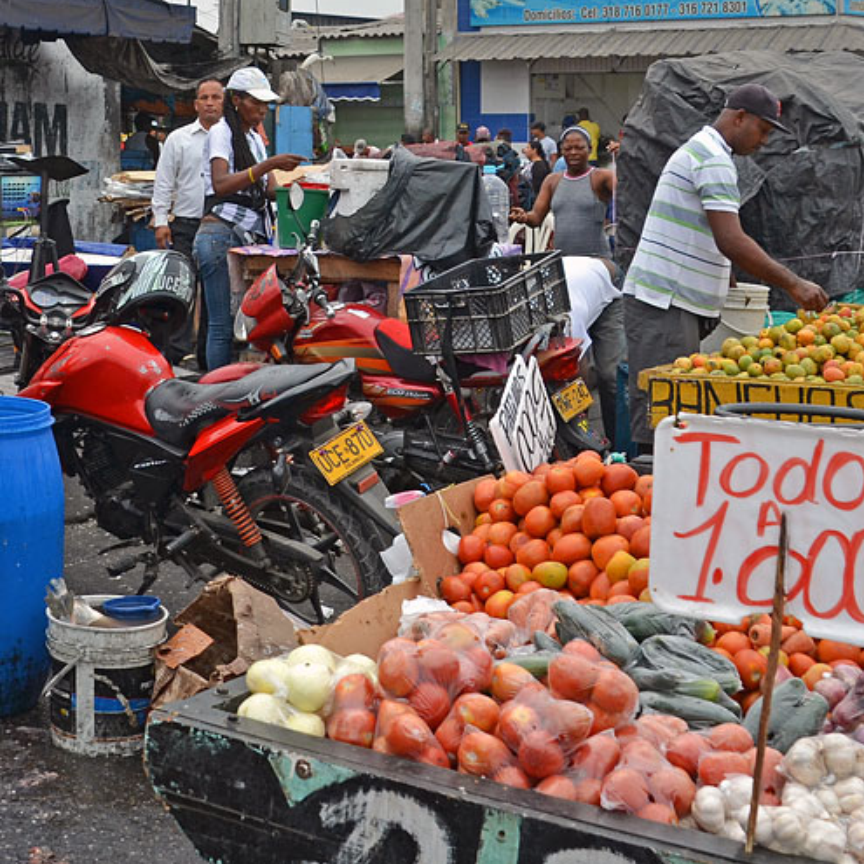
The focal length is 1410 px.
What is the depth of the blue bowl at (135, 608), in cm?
493.8
